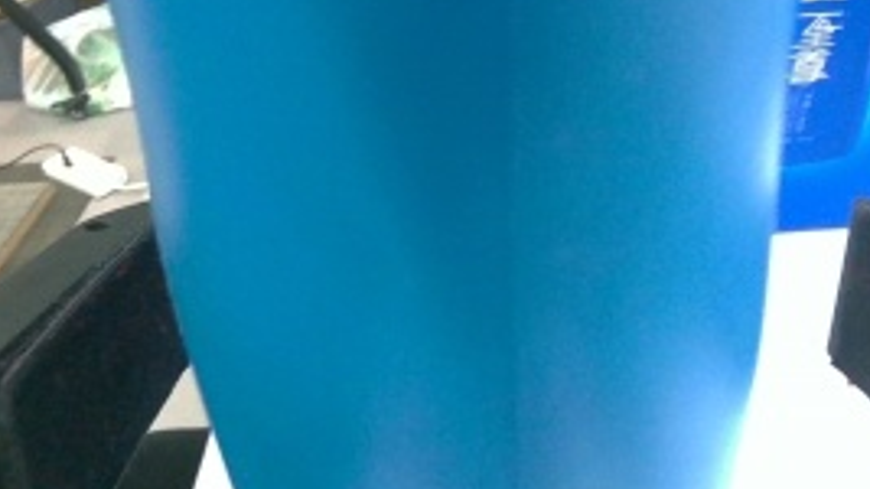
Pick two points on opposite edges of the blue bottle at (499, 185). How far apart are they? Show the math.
Real span ~ 6.1 cm
Endpoints: (154, 185), (773, 185)
Span in the image = 773 - 154 = 619 px
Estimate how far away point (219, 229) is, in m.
0.065
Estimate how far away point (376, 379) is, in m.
0.066
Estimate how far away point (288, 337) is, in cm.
6.7
